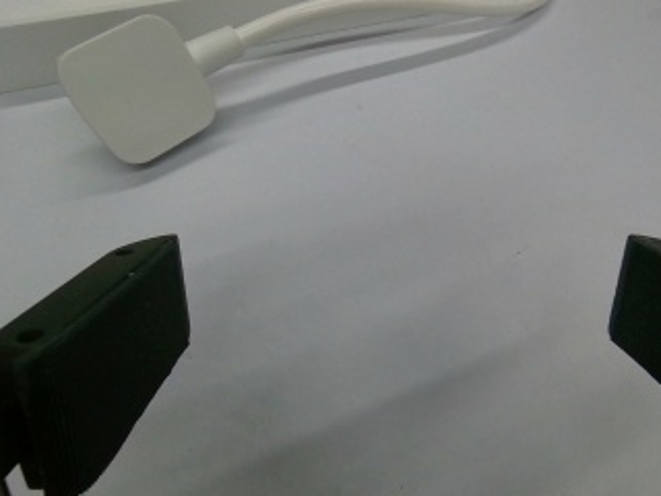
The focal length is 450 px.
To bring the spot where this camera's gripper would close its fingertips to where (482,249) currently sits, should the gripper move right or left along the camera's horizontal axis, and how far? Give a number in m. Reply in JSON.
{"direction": "right", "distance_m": 0.028}

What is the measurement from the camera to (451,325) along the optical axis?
12.7 centimetres

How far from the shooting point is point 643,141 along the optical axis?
0.529ft

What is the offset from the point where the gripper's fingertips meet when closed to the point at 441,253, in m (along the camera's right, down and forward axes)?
(0.015, -0.005, 0.027)

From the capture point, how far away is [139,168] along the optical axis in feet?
0.496

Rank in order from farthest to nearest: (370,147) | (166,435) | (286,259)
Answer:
(370,147) → (286,259) → (166,435)

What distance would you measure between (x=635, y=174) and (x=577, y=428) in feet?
0.317

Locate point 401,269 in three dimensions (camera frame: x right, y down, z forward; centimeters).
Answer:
(2.2, 0.7, 13.5)

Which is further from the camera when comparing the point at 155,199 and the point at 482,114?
the point at 482,114

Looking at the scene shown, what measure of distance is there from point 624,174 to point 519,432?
4.06 inches

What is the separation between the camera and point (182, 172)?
0.494 ft

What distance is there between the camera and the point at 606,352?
0.123 m

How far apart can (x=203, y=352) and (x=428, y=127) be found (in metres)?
0.108

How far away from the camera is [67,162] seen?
0.152 metres

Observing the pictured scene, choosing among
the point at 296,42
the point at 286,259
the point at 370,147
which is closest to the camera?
the point at 286,259

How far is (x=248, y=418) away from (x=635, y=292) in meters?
0.093

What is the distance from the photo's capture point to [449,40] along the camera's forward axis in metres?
0.186

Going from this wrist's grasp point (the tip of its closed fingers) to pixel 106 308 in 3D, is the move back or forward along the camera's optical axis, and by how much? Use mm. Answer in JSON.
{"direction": "back", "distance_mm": 42}

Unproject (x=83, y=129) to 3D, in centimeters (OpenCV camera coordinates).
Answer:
(-8.3, -4.0, 15.9)

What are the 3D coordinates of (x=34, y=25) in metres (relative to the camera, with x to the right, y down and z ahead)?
(-0.094, -0.071, 0.150)

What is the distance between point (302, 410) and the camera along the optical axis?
116mm

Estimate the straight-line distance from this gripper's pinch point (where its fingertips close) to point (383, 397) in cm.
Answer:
3.4

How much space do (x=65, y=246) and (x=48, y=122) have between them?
0.167ft

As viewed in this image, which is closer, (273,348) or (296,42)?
(273,348)

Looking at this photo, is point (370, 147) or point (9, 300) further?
point (370, 147)

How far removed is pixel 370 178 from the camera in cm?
15.1

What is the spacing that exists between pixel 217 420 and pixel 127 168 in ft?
0.285
